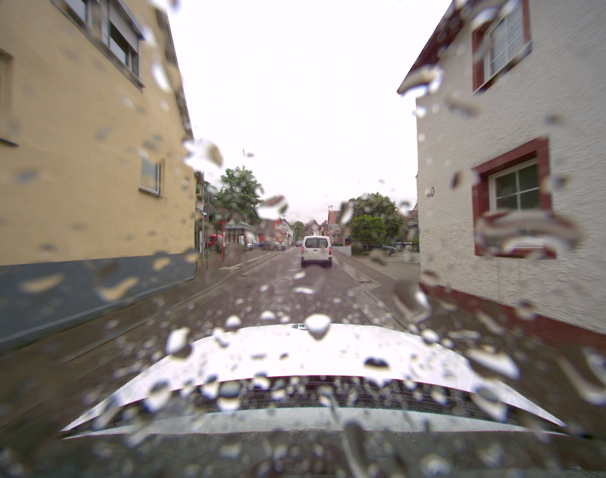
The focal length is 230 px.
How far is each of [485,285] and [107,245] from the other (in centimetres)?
734

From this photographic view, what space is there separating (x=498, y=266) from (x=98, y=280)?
7.28 m

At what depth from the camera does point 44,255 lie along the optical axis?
3.52m

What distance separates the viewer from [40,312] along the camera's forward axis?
3443mm

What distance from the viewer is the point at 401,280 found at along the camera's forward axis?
8110mm

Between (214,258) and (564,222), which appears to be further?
(214,258)

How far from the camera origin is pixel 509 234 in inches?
154

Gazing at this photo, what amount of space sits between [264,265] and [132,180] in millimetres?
9491

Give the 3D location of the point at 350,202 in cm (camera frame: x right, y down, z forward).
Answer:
(750, -593, 3923)

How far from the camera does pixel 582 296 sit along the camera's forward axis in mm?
2577

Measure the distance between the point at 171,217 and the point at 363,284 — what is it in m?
6.57

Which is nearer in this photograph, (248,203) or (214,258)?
(214,258)

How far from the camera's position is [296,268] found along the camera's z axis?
12447 millimetres

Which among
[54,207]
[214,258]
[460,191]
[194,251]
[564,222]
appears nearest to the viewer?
[564,222]

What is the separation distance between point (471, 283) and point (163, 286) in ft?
25.4

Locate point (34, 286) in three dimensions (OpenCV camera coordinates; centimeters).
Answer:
(-406, 72, 338)

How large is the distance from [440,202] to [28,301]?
24.9 feet

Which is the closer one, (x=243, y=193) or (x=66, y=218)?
(x=66, y=218)

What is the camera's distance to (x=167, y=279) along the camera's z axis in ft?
22.6

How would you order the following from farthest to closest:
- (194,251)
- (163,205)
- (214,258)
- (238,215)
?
(238,215)
(214,258)
(194,251)
(163,205)

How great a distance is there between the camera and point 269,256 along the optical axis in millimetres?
19235

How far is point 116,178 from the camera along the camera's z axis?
4.89m

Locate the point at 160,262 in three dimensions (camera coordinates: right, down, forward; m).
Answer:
(-4.20, 0.69, 6.49)
